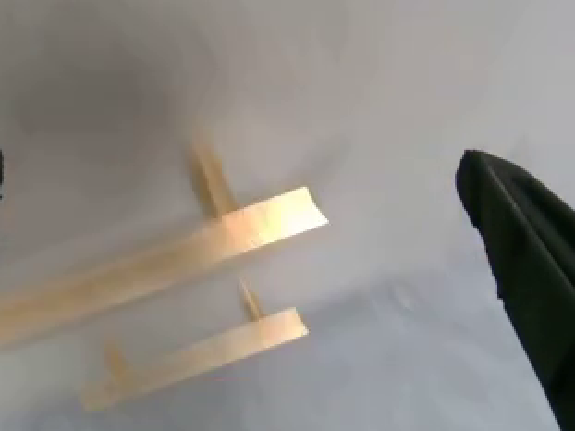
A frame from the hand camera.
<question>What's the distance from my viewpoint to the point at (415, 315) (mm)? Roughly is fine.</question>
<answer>Around 611 mm</answer>
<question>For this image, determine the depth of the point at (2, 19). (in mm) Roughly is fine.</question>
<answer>Around 144 mm</answer>
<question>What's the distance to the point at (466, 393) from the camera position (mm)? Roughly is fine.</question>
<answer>Around 593 mm</answer>
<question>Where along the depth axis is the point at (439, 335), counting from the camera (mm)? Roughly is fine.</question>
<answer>Around 606 mm</answer>
